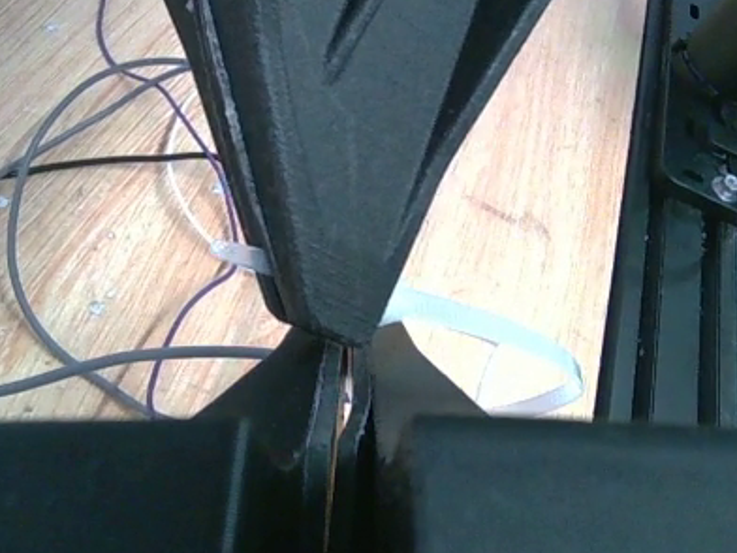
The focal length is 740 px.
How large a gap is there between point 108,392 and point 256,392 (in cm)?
16.4

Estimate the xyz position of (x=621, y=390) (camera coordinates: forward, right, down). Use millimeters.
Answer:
(306, 103, 46)

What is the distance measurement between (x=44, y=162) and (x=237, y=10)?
8.64 inches

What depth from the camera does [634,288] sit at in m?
0.338

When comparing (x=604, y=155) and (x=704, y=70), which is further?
(x=704, y=70)

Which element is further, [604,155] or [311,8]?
[604,155]

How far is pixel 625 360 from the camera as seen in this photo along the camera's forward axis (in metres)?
0.315

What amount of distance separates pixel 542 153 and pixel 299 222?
0.949 feet

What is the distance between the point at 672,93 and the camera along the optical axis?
397 mm

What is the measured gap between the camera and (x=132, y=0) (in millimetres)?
328

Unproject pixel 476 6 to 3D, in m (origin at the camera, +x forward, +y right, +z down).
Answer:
(0.107, 0.016, -0.040)

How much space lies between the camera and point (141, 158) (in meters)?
0.285

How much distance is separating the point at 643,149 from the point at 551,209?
0.082 meters

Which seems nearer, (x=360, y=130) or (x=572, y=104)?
(x=360, y=130)

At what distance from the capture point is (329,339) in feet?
0.333

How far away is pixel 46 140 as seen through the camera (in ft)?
0.912

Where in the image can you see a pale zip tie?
(512,331)

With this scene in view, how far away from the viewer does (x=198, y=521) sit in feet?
0.108
